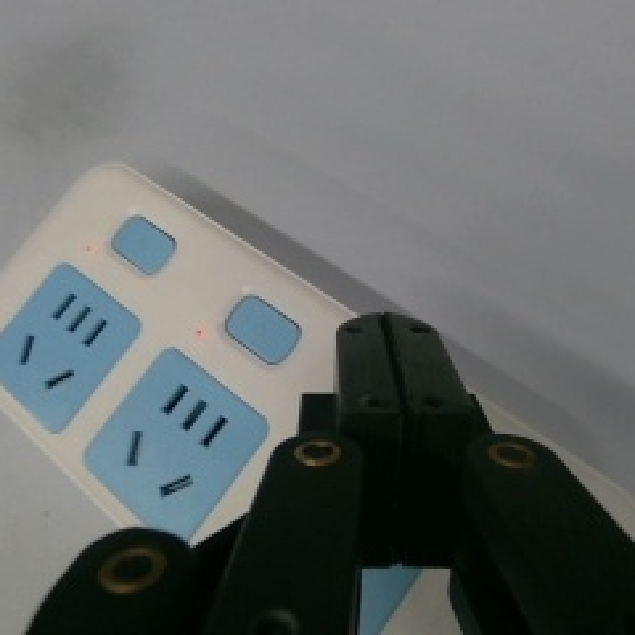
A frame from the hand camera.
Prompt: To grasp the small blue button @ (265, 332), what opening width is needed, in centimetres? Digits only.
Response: 1.0

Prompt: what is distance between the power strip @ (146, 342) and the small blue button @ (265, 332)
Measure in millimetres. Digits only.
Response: 30

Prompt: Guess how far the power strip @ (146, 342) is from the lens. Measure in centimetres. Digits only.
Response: 13.9

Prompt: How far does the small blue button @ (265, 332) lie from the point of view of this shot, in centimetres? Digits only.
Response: 13.3

